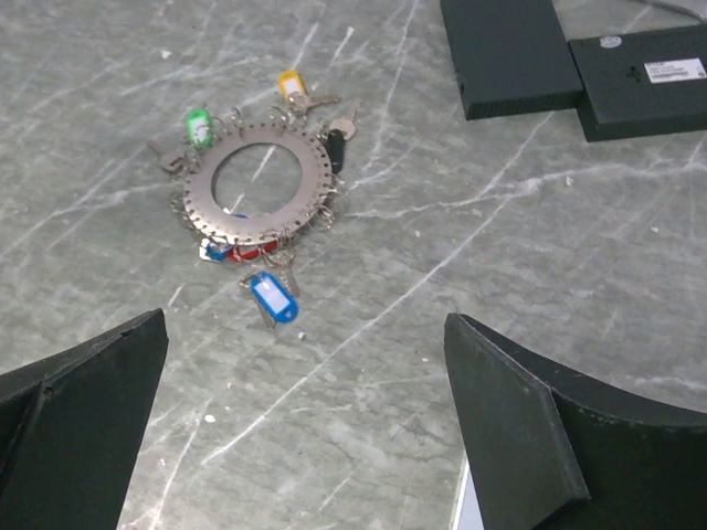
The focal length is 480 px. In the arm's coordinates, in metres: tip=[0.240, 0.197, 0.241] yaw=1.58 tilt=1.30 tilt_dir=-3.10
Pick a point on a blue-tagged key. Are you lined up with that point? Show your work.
Blue-tagged key: pixel (275, 298)
Where the gripper would land if lowered vertically: (361, 415)
Error right in the image ≈ -0.067 m
Error up in the image ≈ 0.093 m
Image right, in the arm's axes = (cos(yaw), sin(yaw)) = (cos(1.58), sin(1.58)) = (-0.009, 1.000)
Image up, in the arm's axes = (-sin(yaw), cos(yaw)) = (-1.000, -0.009)
Move = error right × image right + error up × image up = -0.067 × (-0.009, 1.000) + 0.093 × (-1.000, -0.009) = (-0.092, -0.068) m
Target = tip + move = (0.240, 0.197) + (-0.092, -0.068) = (0.148, 0.129) m
Length of the move = √((-0.092)² + (-0.068)²) = 0.114 m
Lined up (within 0.02 m)? 0.114 ≥ 0.02, so no
